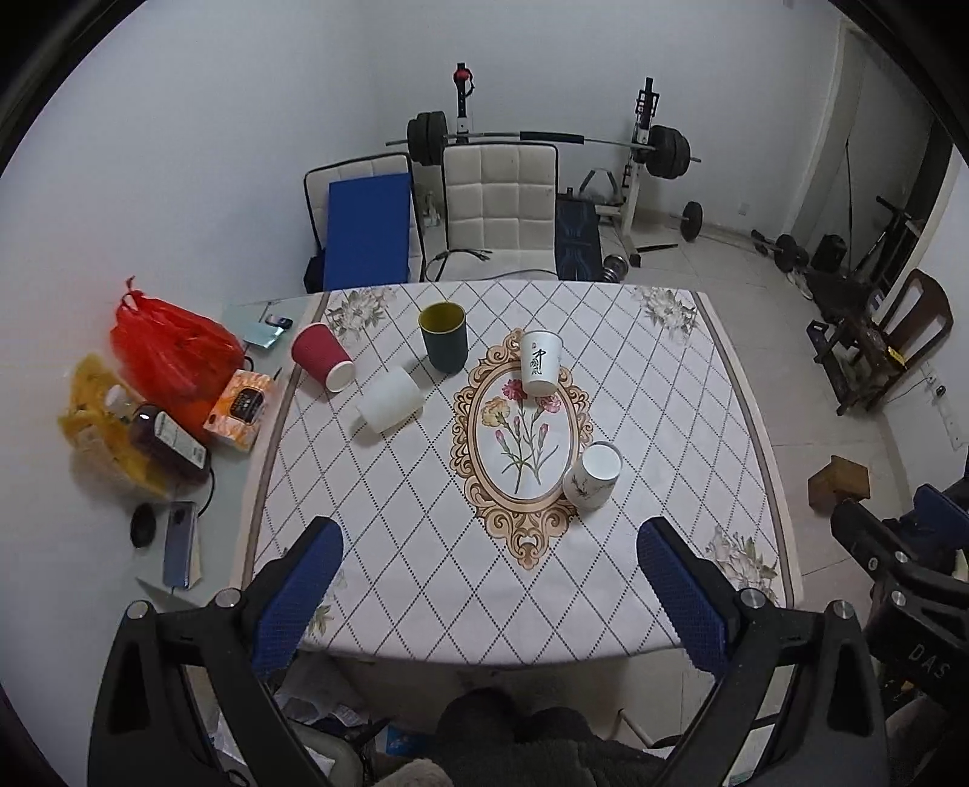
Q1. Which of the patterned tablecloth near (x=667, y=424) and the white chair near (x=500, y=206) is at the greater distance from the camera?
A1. The white chair.

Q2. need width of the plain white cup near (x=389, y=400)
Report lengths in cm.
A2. 9.1 cm.

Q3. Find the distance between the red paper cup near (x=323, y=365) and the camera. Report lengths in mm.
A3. 526 mm.

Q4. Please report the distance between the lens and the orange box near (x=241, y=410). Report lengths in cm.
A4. 49.6 cm.

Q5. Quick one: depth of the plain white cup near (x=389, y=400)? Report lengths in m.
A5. 0.502 m.

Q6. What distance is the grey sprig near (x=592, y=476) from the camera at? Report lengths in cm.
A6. 40.4 cm.

